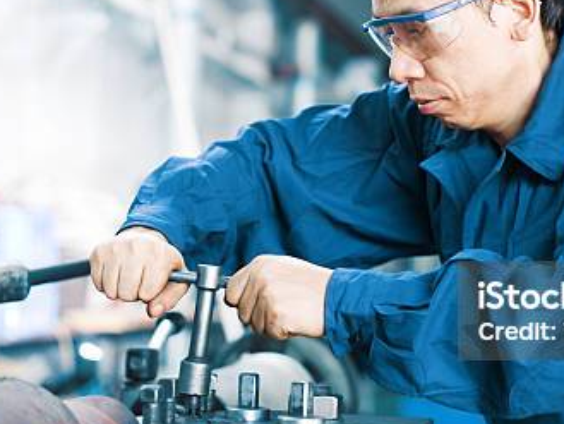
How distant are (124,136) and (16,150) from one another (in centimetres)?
85

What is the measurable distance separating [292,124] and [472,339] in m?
0.61

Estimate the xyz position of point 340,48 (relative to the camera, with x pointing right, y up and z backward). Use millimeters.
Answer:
(389, 1089, -7604)

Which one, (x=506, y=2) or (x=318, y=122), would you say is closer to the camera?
(x=506, y=2)

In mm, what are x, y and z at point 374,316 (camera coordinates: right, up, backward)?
(78, -88, -961)

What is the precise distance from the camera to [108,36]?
4.38 meters

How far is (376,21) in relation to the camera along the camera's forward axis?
1.20 m

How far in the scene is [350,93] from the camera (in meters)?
7.06

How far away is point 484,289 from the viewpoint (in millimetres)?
953

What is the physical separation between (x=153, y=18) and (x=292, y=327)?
3718 millimetres

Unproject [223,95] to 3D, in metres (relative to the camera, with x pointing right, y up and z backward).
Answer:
(-0.28, 0.56, -5.54)

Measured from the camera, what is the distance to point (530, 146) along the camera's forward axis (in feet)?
3.85

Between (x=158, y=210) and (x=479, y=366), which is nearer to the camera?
(x=479, y=366)

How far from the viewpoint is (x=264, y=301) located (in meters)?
0.98

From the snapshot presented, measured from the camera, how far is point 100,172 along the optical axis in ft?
14.4

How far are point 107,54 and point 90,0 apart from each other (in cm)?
27

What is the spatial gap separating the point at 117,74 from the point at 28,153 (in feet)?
2.55

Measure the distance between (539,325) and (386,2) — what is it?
413 millimetres

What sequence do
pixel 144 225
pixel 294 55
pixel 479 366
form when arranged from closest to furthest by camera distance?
pixel 479 366
pixel 144 225
pixel 294 55

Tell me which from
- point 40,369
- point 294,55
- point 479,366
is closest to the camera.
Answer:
point 479,366

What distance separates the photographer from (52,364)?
3.60 meters

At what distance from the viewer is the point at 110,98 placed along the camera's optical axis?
4.44 m
